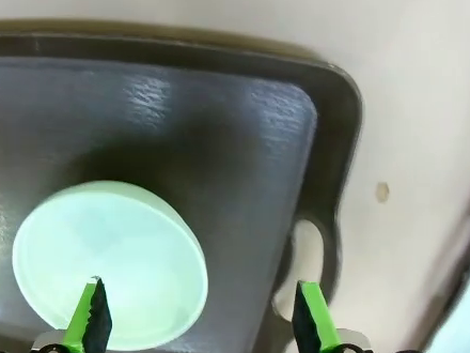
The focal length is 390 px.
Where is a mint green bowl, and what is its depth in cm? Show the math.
Pixel: (110, 262)
Opposite edges: (20, 227), (205, 299)
Apparent size = sqrt((205 - 20)^2 + (299 - 227)^2) = 199 px
True size: about 11.2 cm
Distance from the camera = focal length * true size / apparent size = 390 * 11.2 / 199 = 21.9 cm
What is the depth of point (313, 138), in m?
0.230
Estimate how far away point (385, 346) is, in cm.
32.4
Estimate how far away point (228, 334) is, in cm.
30.8
